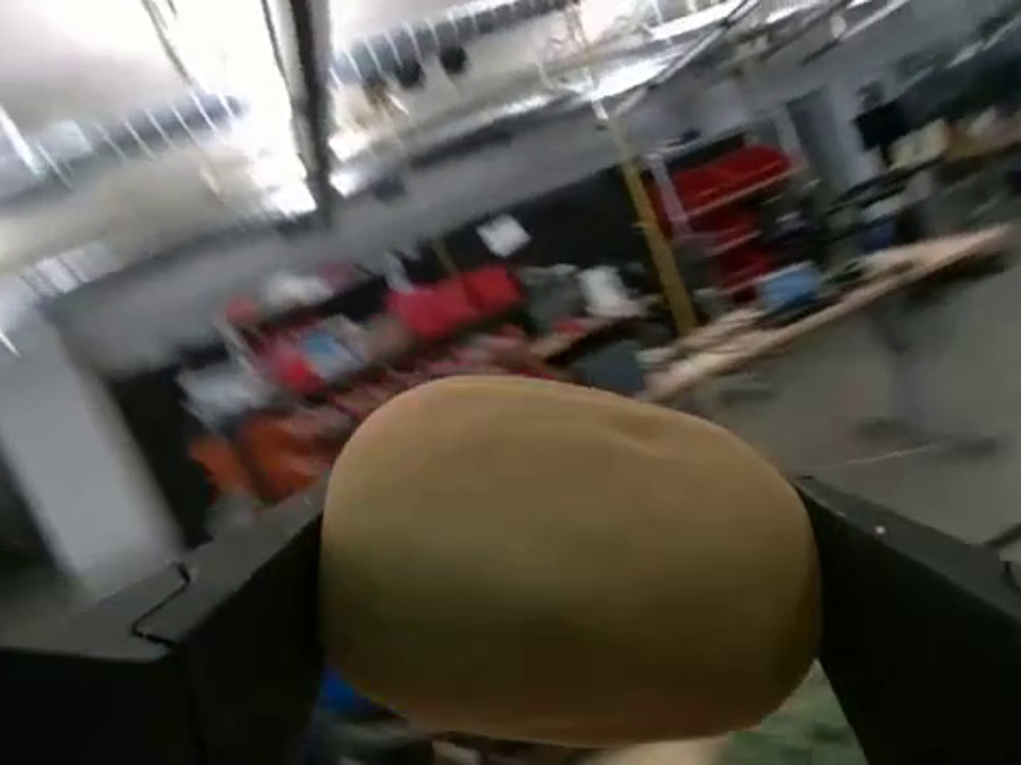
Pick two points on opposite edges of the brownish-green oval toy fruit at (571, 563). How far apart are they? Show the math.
Physical span ~ 6.4 cm
Endpoints: (324, 541), (817, 586)
Span in the image = sqrt((817 - 324)**2 + (586 - 541)**2) = 495 px
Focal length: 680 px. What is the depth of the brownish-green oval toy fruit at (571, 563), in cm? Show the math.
Depth = focal length * physical span / span in the image = 680 * 6.4 / 495 = 8.8 cm
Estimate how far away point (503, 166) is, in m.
4.550
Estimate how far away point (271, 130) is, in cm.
385.4
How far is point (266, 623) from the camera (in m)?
0.074
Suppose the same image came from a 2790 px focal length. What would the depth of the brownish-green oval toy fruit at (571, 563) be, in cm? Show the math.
Depth = focal length * physical span / span in the image = 2790 * 6.4 / 495 = 36.1 cm
